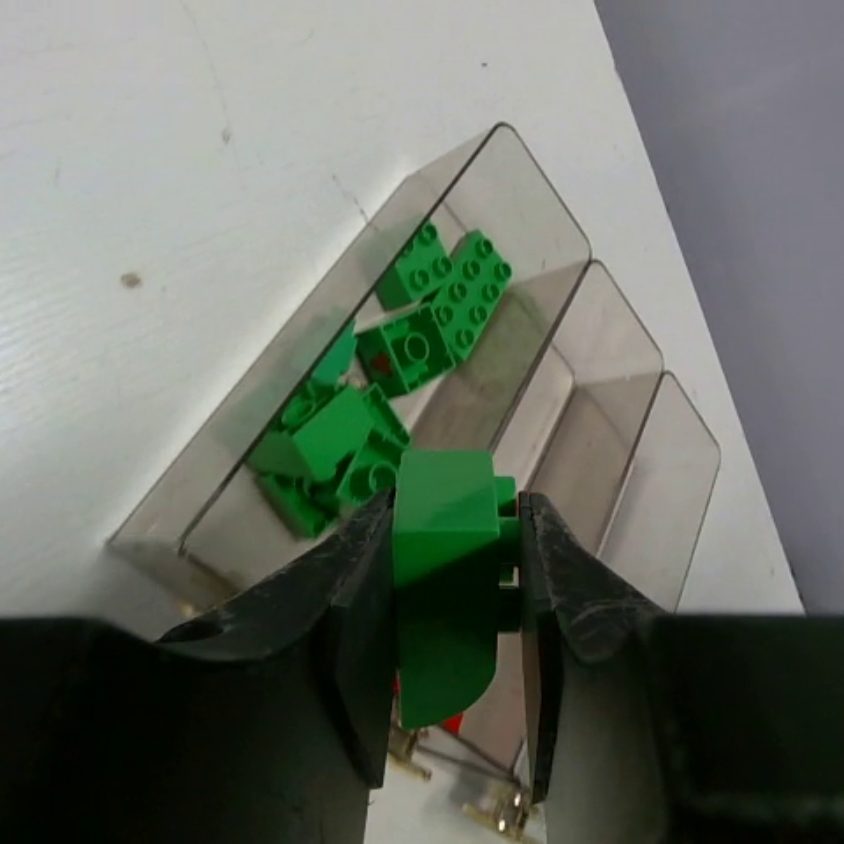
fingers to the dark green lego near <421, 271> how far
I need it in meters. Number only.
0.180

